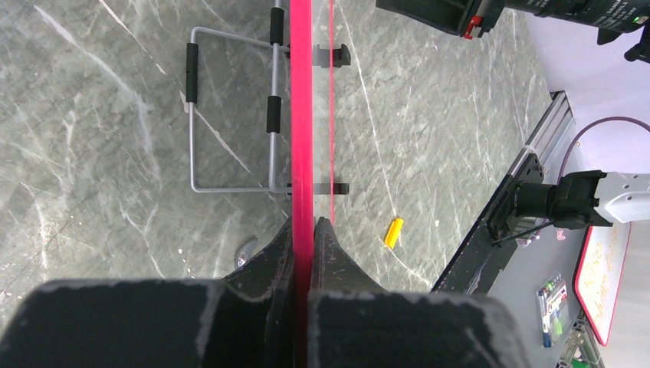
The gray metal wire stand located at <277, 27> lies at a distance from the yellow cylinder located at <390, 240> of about 30 centimeters.
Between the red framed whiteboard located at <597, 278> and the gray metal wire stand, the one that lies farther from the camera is the red framed whiteboard.
